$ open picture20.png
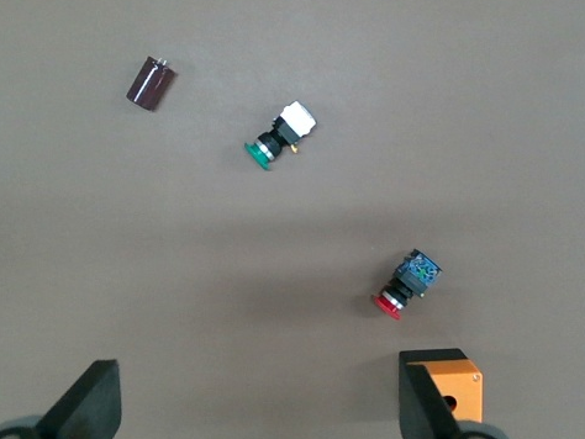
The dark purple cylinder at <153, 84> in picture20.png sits 20 inches from the camera.
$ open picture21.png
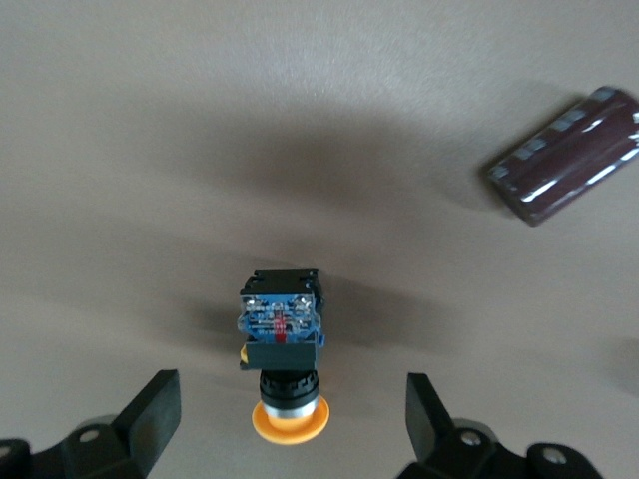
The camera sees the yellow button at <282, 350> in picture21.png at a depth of 7 inches.
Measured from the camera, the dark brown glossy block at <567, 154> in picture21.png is 6 inches away.
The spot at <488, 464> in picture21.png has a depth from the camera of 4 inches.
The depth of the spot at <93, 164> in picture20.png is 21 inches.
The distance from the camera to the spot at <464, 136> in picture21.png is 7 inches.
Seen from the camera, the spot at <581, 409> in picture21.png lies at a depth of 8 inches.
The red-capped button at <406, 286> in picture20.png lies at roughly 22 inches from the camera.
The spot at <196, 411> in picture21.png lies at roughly 9 inches from the camera.
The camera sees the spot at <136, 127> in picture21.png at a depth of 7 inches.
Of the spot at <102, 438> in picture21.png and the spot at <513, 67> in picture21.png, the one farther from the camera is the spot at <513, 67> in picture21.png.
